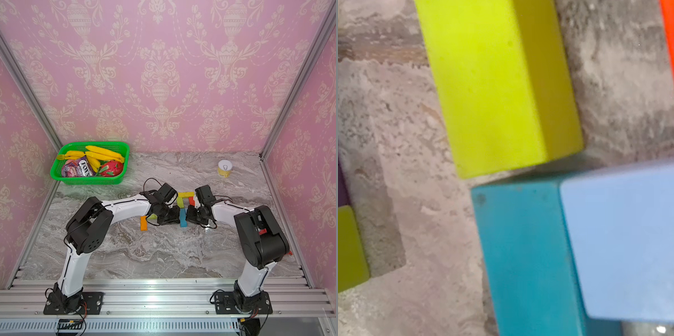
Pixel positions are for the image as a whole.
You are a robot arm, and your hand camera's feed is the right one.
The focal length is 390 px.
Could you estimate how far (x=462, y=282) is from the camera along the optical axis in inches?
5.55

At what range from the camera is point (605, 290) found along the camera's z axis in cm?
7.7

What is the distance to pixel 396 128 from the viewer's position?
0.151 meters

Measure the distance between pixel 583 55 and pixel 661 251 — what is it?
4.6 cm

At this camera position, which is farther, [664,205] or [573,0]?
[573,0]

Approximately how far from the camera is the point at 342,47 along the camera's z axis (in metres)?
0.165

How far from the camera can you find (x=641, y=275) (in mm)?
70

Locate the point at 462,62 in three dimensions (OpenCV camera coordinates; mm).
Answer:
(-8, -22, 96)

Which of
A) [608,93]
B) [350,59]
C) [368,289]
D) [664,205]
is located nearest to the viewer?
[664,205]

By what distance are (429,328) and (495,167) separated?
3.58 inches

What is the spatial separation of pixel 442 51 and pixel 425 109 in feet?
0.127

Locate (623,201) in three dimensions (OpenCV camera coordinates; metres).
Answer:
(0.022, 0.006, 0.070)

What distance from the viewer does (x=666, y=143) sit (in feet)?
0.252

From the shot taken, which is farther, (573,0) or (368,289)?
(368,289)

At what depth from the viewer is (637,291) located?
0.071 metres

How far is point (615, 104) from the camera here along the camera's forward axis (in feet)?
0.278

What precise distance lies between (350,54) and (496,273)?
9.8 centimetres

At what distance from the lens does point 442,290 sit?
5.92 inches

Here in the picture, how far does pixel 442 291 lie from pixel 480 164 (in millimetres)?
68

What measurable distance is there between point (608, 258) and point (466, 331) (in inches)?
3.34

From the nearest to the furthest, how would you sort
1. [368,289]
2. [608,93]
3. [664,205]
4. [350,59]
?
[664,205], [608,93], [350,59], [368,289]

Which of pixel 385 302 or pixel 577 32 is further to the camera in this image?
pixel 385 302

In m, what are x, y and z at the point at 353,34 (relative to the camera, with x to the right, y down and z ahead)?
(-0.047, -0.042, 0.158)
